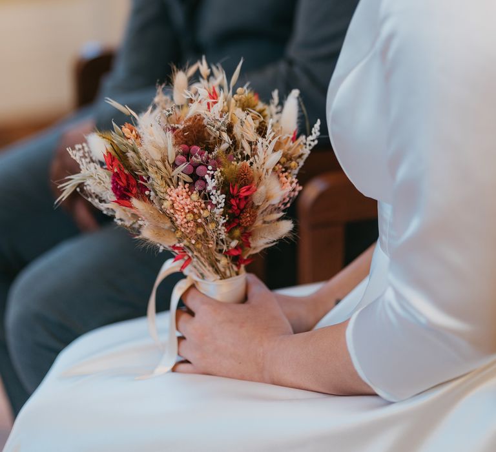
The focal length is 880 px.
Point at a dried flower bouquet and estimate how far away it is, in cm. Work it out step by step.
Position in the image: (199, 170)
Endpoints: (62, 184), (306, 157)
Apparent size = sqrt((306 - 62)**2 + (184 - 157)**2) = 245 px
Physical size ~ 21.0 cm
Distance = focal length * physical size / apparent size = 880 * 21.0 / 245 = 75.4 cm
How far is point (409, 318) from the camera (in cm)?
65.6
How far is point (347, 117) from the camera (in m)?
0.696
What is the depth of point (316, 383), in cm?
74.6
